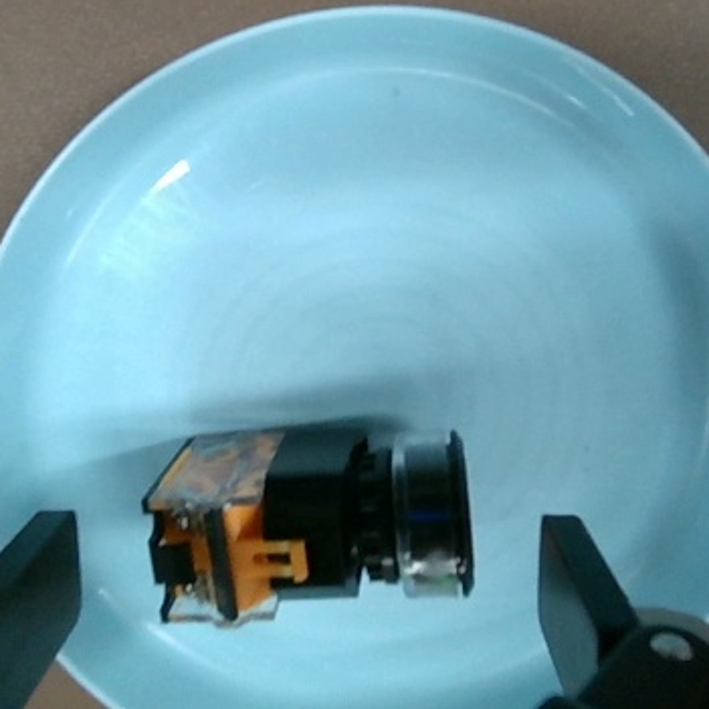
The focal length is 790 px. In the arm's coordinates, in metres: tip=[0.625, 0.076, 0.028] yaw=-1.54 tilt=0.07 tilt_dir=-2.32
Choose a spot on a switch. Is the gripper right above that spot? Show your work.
Switch: pixel (306, 578)
Where the gripper would land: (308, 557)
Error right in the image ~ 0.000 m
Error up in the image ~ -0.001 m
Image right, in the arm's axes = (cos(yaw), sin(yaw)) = (cos(-1.54), sin(-1.54)) = (0.031, -1.000)
Image up, in the arm's axes = (-sin(yaw), cos(yaw)) = (1.000, 0.031)
Move = error right * image right + error up * image up = 0.000 * (0.031, -1.000) + (-0.001) * (1.000, 0.031) = (-0.001, 0.000) m
New position = tip + move = (0.625, 0.076) + (-0.001, 0.000) = (0.624, 0.076) m
Length of the move = sqrt((-0.001)**2 + 0.000**2) = 0.001 m
Lined up (within 0.02 m)? 0.001 < 0.02, so yes
